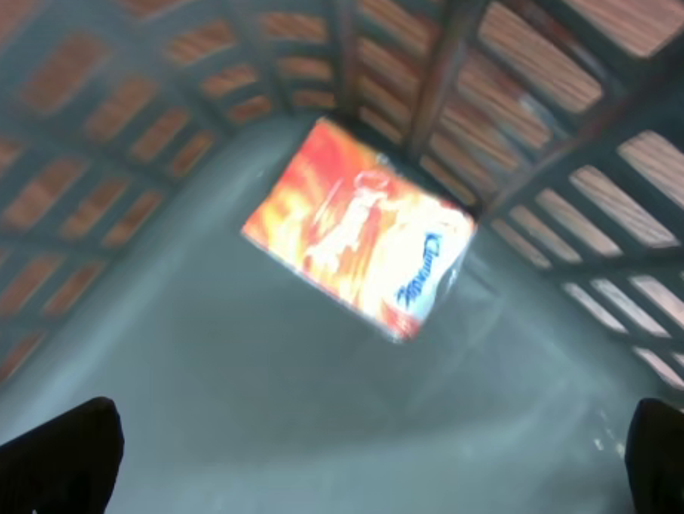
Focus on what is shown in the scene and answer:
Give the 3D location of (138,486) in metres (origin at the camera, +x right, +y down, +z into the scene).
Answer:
(-0.088, 0.100, 0.212)

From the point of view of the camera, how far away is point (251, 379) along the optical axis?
0.21 m

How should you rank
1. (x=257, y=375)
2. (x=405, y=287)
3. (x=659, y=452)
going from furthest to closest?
(x=257, y=375) > (x=405, y=287) > (x=659, y=452)

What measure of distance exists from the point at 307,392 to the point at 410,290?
0.212 ft

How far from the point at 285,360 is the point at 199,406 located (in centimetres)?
4.3

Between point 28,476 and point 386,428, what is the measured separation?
0.15 m

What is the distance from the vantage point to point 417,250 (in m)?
0.19

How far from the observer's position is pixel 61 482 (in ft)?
0.26

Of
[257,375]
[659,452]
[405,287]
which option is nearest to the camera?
[659,452]

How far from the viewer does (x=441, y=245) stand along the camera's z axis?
0.19m

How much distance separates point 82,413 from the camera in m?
0.09

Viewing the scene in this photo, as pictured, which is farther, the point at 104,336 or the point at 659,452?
the point at 104,336

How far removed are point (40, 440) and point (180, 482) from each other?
155 millimetres

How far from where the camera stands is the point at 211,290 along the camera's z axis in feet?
0.71

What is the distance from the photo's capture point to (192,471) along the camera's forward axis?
211 millimetres

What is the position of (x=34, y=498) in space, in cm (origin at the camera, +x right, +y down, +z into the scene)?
(-4.5, 3.5, 7.2)

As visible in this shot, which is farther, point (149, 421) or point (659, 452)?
point (149, 421)

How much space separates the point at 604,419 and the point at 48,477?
0.663 feet

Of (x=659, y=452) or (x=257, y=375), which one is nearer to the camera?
(x=659, y=452)

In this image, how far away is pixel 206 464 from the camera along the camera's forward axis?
8.31 inches

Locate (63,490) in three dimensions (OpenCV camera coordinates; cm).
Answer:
(-4.5, 3.8, 8.0)

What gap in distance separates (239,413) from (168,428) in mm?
32

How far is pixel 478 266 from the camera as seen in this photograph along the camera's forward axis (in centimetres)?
20.4
